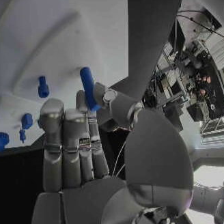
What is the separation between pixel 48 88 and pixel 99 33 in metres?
0.077

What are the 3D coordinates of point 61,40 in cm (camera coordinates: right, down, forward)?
(-4.8, -5.7, 7.2)

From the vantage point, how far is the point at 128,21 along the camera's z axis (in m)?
0.092

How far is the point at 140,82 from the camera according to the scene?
290mm

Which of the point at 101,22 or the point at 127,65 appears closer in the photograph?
the point at 101,22

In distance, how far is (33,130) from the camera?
0.189m

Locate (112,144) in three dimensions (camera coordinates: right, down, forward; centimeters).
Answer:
(1.5, 86.1, 295.4)

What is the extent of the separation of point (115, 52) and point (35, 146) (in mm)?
439

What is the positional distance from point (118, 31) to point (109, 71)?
0.232 ft

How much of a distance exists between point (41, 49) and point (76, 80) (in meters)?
0.074

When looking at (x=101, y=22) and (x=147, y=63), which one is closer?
(x=101, y=22)

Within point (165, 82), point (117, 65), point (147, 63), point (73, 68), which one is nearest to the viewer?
point (73, 68)

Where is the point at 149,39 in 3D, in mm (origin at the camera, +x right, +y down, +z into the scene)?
(65, -103, 137)

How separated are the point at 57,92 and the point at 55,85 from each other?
0.69 inches

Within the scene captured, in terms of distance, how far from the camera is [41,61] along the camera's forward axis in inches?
2.91

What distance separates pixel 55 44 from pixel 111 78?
0.426 feet

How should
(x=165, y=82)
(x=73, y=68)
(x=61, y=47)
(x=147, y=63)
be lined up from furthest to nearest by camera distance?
(x=165, y=82), (x=147, y=63), (x=73, y=68), (x=61, y=47)

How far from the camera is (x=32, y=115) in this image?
137mm

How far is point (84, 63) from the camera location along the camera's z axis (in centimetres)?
11.8

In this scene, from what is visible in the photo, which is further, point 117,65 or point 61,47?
point 117,65

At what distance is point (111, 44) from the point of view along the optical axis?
11.3 cm

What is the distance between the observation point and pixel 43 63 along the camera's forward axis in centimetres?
7.8

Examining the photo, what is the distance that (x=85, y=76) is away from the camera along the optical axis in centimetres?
11.8
